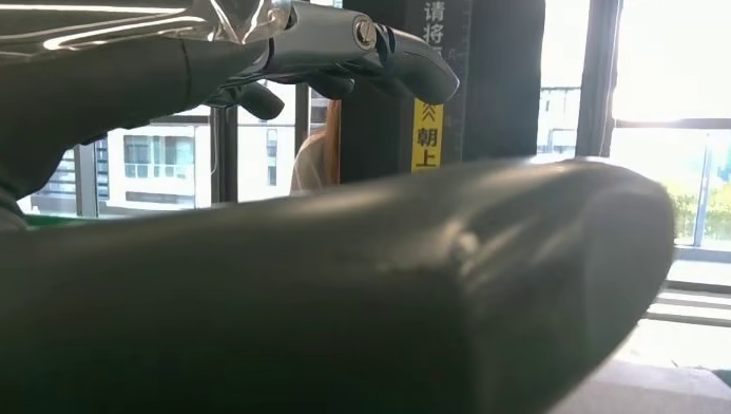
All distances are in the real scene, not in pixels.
> How far is the point at (640, 23) located from the point at (430, 118)? Roughly is fine.
Estimated: 2.1 meters.
> Report the point-to-point distance between the point at (190, 143) and the point at (660, 133). Roughly is fine.
About 2.3 meters, straight-line.
> In the actual world, the point at (715, 42) is how far from the point at (392, 12)? Roughly is fine.
Close to 2.2 meters.
> The point at (430, 118) — depth? Roughly is fine.
Roughly 0.3 meters.
> Compare the depth of the point at (715, 42) and the point at (190, 143); which is closer to the camera?
It's the point at (715, 42).
